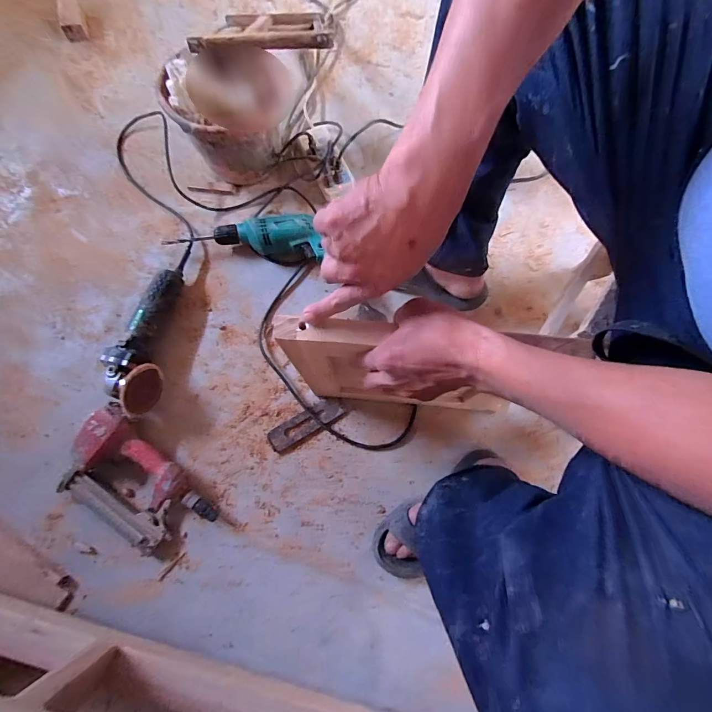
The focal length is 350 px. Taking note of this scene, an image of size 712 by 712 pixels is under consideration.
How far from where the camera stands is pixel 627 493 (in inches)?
9.57

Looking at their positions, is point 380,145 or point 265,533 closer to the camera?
point 265,533

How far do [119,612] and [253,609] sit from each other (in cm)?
21.8

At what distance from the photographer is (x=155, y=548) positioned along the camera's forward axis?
59.6cm

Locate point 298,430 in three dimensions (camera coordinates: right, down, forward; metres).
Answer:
(-0.109, 0.142, 0.669)

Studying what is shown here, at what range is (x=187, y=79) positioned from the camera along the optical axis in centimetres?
65.2

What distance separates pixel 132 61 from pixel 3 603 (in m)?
1.25

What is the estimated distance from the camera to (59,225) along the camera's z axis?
2.541 ft

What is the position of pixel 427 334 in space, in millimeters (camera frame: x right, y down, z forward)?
(64, -19, 316)

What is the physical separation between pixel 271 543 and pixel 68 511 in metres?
0.36

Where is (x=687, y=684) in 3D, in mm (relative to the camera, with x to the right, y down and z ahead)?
(157, 155, 166)

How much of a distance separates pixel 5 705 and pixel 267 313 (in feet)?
2.00

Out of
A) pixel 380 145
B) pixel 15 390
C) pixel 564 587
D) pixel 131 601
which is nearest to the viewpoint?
pixel 564 587

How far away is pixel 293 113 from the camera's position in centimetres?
88.4

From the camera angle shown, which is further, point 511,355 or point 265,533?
point 265,533

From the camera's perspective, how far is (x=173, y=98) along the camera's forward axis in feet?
2.13

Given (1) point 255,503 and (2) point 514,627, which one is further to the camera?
(1) point 255,503

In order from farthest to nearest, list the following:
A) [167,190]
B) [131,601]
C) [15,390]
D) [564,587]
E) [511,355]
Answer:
[167,190] > [15,390] > [131,601] > [511,355] > [564,587]

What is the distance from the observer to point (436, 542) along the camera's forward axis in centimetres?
45.4

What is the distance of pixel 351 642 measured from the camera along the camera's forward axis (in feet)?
1.88

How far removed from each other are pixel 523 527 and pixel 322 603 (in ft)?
1.48

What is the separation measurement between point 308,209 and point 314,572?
744 mm

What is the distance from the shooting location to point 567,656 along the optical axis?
7.60 inches
